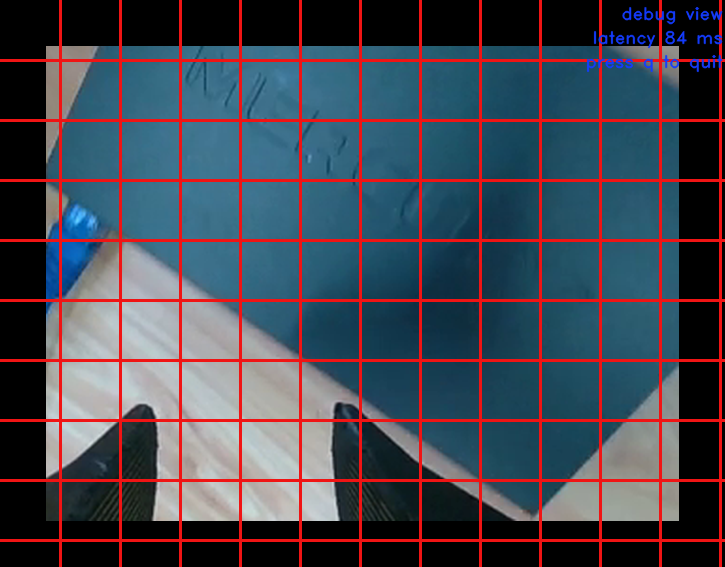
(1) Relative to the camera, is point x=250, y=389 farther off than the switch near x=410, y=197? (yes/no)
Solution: Yes.
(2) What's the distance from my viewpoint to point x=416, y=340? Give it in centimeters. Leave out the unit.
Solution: 18.4
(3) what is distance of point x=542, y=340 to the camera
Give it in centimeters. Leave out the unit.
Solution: 17.9
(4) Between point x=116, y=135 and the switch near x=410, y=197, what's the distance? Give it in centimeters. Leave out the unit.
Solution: 7.6
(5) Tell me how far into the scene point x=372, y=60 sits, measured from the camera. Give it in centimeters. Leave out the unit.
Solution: 17.0
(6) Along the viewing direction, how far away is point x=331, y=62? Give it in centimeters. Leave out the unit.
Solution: 17.2
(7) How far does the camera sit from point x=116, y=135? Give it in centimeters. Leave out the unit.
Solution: 18.3
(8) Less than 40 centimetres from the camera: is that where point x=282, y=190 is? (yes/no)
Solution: Yes.
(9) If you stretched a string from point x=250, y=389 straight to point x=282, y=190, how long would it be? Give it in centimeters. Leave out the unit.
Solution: 7.1
